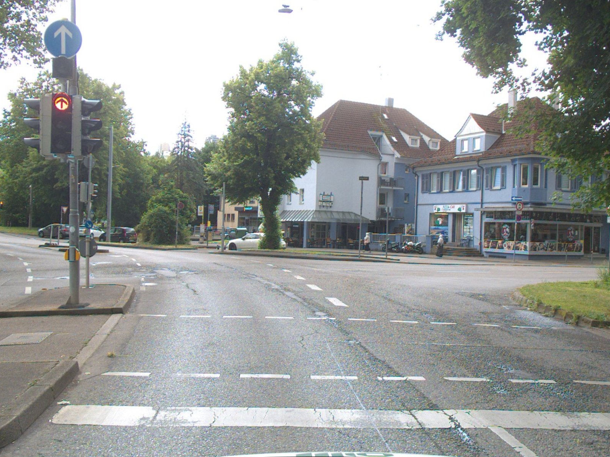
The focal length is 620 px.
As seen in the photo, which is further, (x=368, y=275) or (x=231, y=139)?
(x=231, y=139)

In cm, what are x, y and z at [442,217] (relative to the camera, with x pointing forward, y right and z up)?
(5622, 1259, 94)

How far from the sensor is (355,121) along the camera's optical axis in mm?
61871

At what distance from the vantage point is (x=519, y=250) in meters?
44.0

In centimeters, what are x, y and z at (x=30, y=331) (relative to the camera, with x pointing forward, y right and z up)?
(857, -380, -136)

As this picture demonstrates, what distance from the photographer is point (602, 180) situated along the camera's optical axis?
1424cm

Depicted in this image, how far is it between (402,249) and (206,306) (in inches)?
1570

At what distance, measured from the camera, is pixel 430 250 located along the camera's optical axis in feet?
159

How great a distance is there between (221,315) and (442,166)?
43767mm

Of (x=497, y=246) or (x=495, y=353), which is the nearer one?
(x=495, y=353)

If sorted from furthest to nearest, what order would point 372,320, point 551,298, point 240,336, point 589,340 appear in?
point 551,298 → point 372,320 → point 589,340 → point 240,336

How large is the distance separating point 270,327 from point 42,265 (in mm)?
15600

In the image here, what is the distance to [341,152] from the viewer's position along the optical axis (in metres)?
57.4

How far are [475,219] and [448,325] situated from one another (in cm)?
3980

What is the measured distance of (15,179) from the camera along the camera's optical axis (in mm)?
79310

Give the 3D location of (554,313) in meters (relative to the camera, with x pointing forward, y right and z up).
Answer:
(12.03, 4.91, -1.59)

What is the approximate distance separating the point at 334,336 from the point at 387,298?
560 centimetres

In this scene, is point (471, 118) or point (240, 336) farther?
point (471, 118)

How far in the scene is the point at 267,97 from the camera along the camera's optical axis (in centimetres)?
3432

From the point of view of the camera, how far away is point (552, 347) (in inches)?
333

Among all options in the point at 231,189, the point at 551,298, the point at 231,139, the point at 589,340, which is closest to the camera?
the point at 589,340

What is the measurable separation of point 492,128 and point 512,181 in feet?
19.4

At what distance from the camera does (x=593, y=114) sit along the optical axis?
1408 centimetres
